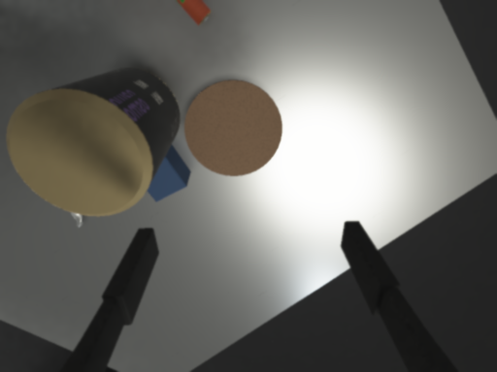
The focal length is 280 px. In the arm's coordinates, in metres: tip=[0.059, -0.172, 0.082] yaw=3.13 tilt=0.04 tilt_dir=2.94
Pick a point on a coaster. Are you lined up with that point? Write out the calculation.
Coaster: at (233, 128)
Going straight down, the gripper lands at: (239, 141)
Offset right in the image ~ -0.005 m
Offset up in the image ~ 0.013 m
Image right, in the arm's axes = (cos(yaw), sin(yaw)) = (cos(3.13), sin(3.13)) = (-1.000, 0.012)
Image up, in the arm's axes = (-sin(yaw), cos(yaw)) = (-0.012, -1.000)
Move = offset right * image right + offset up * image up = -0.005 * (-1.000, 0.012) + 0.013 * (-0.012, -1.000) = (0.005, -0.013) m
New position = tip + move = (0.059, -0.172) + (0.005, -0.013) = (0.064, -0.185) m
Distance to move = sqrt(0.005**2 + (-0.013)**2) = 0.014 m
Lined up (within 0.02 m)? 0.014 < 0.02, so yes
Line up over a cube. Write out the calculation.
Cube: at (169, 176)
Going straight down, the gripper lands at: (239, 141)
Offset right in the image ~ -0.062 m
Offset up in the image ~ -0.019 m
Image right, in the arm's axes = (cos(yaw), sin(yaw)) = (cos(3.13), sin(3.13)) = (-1.000, 0.012)
Image up, in the arm's axes = (-sin(yaw), cos(yaw)) = (-0.012, -1.000)
Move = offset right * image right + offset up * image up = -0.062 * (-1.000, 0.012) + (-0.019) * (-0.012, -1.000) = (0.062, 0.018) m
New position = tip + move = (0.059, -0.172) + (0.062, 0.018) = (0.121, -0.154) m
Distance to move = sqrt(0.062**2 + 0.018**2) = 0.065 m
Lined up to begin with (within 0.02 m)? 0.065 >= 0.02, so no
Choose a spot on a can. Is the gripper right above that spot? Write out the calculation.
Can: at (94, 141)
Going straight down, the gripper lands at: (239, 141)
Offset right in the image ~ -0.076 m
Offset up in the image ~ 0.040 m
Image right, in the arm's axes = (cos(yaw), sin(yaw)) = (cos(3.13), sin(3.13)) = (-1.000, 0.012)
Image up, in the arm's axes = (-sin(yaw), cos(yaw)) = (-0.012, -1.000)
Move = offset right * image right + offset up * image up = -0.076 * (-1.000, 0.012) + 0.040 * (-0.012, -1.000) = (0.076, -0.041) m
New position = tip + move = (0.059, -0.172) + (0.076, -0.041) = (0.135, -0.213) m
Distance to move = sqrt(0.076**2 + (-0.041)**2) = 0.086 m
Lined up (within 0.02 m)? 0.086 >= 0.02, so no
